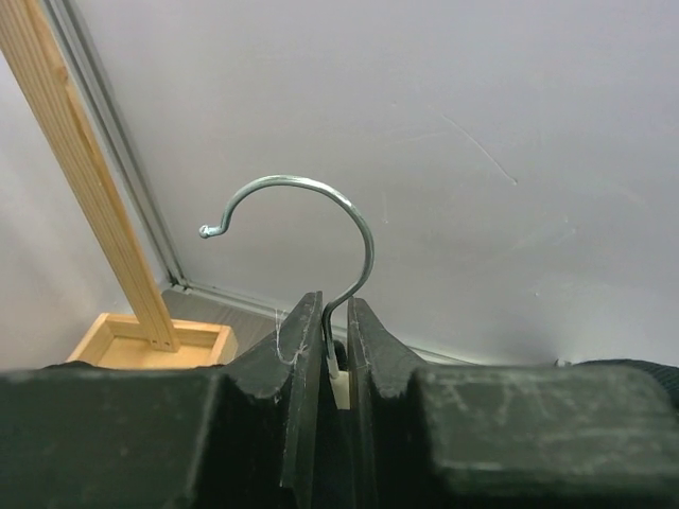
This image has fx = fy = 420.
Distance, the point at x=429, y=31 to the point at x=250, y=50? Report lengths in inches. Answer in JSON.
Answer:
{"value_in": 8.4}
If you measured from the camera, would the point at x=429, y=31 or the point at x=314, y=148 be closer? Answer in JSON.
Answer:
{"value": "point at x=429, y=31"}
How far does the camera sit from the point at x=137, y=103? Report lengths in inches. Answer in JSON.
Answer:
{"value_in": 24.1}
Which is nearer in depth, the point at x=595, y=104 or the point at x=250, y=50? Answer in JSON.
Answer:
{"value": "point at x=595, y=104"}
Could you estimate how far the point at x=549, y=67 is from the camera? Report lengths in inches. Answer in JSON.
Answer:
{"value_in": 15.7}
